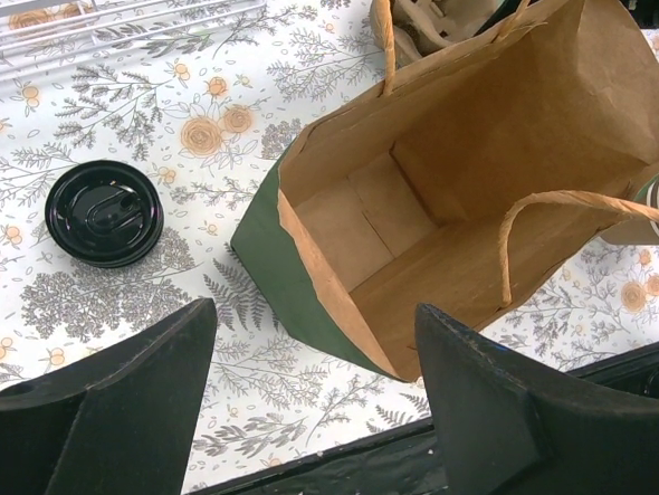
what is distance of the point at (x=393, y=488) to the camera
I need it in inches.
17.8

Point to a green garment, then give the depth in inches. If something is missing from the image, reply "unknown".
unknown

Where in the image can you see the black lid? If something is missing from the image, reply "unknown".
(x=104, y=210)

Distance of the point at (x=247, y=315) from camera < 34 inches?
yes

